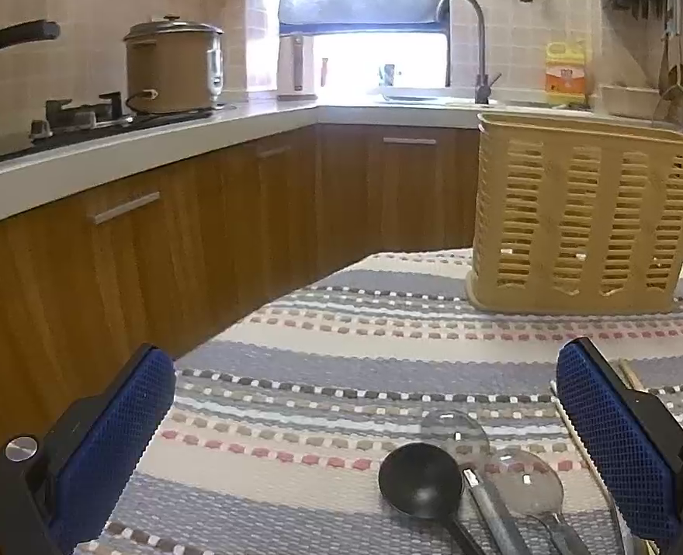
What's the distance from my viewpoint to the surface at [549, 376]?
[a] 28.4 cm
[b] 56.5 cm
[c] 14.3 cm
[a] 28.4 cm
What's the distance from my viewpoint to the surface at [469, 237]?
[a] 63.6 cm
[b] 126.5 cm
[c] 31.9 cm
[b] 126.5 cm
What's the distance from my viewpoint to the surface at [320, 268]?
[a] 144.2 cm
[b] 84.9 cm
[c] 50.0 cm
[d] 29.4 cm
[a] 144.2 cm
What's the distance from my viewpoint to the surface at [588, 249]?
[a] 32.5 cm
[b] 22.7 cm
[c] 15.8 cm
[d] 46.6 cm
[a] 32.5 cm
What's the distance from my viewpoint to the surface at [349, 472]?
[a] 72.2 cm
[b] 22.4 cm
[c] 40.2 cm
[b] 22.4 cm
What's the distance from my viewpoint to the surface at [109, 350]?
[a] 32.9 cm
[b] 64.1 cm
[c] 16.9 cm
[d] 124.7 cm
[b] 64.1 cm
